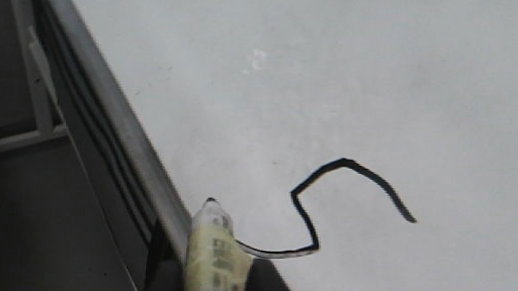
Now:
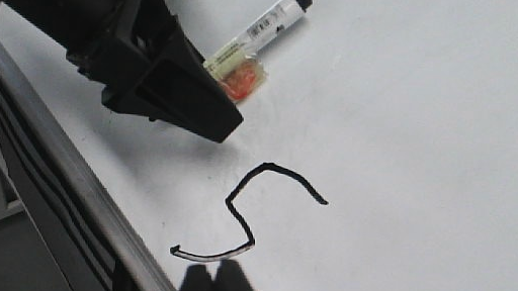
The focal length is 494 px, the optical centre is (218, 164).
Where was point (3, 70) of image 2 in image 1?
[60, 1]
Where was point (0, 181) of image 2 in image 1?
[48, 103]
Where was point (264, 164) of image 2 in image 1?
[343, 159]
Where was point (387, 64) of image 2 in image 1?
out of view
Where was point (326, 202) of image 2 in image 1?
[414, 220]
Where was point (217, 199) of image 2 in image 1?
[280, 189]
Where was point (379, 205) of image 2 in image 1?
[480, 236]
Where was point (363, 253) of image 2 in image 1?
[450, 287]
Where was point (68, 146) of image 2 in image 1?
[121, 98]
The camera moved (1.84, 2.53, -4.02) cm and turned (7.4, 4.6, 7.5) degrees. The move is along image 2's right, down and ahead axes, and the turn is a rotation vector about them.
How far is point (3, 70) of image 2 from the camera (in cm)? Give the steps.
Match in image 1: (60, 1)
Lens distortion: small
With the camera's turn undone = (60, 1) rotated by (-7.4, -4.6, -7.5) degrees = (5, 90)
Disparity in y = 90 − 70 = 20 px
Pixels from centre = 90 − 164 = -74 px
Depth = (focal length × move down − pixels from centre × move ahead) ÷ disparity = (494 × 2.53 − (-74) × (-4.02)) ÷ 20 = (1249.82 − 297.48) ÷ 20 = 952.34 ÷ 20 = 47.6 cm
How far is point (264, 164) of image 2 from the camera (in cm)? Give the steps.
Match in image 1: (343, 159)
Lens distortion: small
With the camera's turn undone = (343, 159) rotated by (-7.4, -4.6, -7.5) degrees = (305, 209)
Disparity in y = 209 − 164 = 45 px
Pixels from centre = 209 − 164 = 45 px
Depth = (focal length × move down − pixels from centre × move ahead) ÷ disparity = (494 × 2.53 − 45 × (-4.02)) ÷ 45 = (1249.82 − (-180.9)) ÷ 45 = 1430.72 ÷ 45 = 31.8 cm
